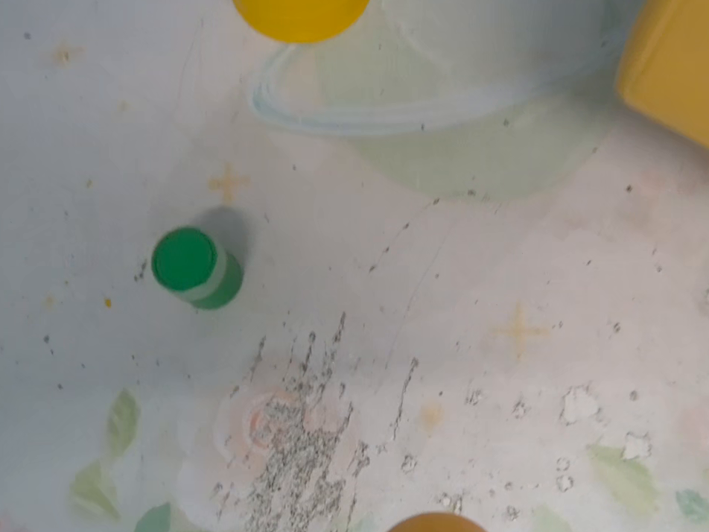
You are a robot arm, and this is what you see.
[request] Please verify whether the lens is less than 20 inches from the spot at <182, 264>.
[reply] Yep
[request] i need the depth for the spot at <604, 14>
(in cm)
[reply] Approx. 30.9 centimetres
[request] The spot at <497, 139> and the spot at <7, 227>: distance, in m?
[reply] Approx. 0.279 metres
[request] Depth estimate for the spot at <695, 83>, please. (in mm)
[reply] Approx. 157 millimetres
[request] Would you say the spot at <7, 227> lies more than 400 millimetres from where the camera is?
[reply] Nope
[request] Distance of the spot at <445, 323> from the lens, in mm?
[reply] Approx. 267 millimetres
